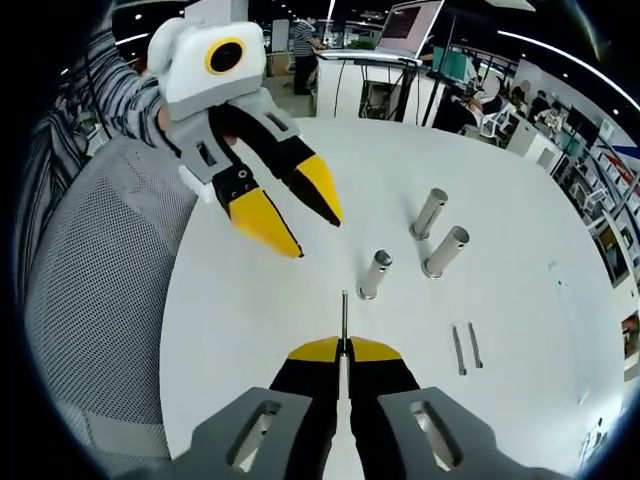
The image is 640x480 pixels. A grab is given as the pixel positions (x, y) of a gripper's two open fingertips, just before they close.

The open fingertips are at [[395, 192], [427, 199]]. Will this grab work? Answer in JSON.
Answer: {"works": false, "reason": "slips"}

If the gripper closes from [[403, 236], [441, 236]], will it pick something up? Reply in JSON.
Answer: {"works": false, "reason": "misses"}

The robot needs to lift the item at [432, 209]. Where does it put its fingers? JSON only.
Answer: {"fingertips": [[413, 204], [445, 223]]}

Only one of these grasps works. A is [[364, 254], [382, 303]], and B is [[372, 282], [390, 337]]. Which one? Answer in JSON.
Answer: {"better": "A", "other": "finger_hits_object"}

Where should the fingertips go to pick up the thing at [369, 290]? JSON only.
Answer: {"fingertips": [[372, 253], [373, 304]]}

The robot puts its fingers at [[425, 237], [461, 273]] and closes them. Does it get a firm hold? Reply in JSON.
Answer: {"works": true}

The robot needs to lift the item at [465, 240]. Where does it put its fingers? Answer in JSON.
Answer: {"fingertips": [[438, 237], [454, 268]]}

